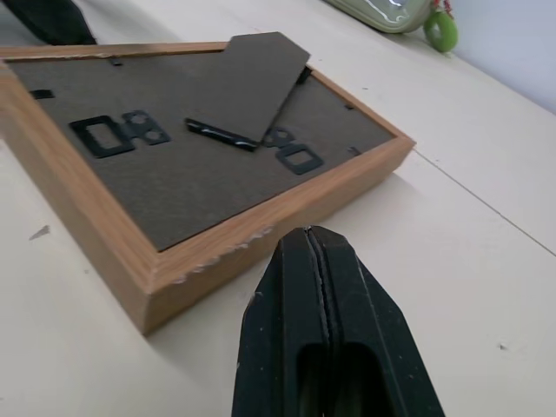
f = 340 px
Prompt: Figure out whether the easel stand near column 253, row 88 or the spot at pixel column 68, row 131 is nearer the camera.
Response: The spot at pixel column 68, row 131.

Prompt: Figure out whether the spot at pixel column 178, row 16 or the spot at pixel column 228, row 256 is nearer the camera.
Response: The spot at pixel column 228, row 256.

Prompt: Figure out whether the spot at pixel column 156, row 186 or the spot at pixel column 48, row 366 is nearer the camera.
Response: The spot at pixel column 48, row 366.

Prompt: Figure out whether the spot at pixel column 382, row 323 or the spot at pixel column 55, row 154 is nearer the camera.
Response: The spot at pixel column 382, row 323.

Prompt: What's the as-the-crow-flies distance from the easel stand near column 253, row 88 to the spot at pixel column 55, row 154, in centimetres?
Response: 9.8 centimeters.

Prompt: What is the direct line distance between the spot at pixel column 382, row 323 and the spot at pixel column 178, row 16, in centimetres?
Response: 29.4 centimeters.

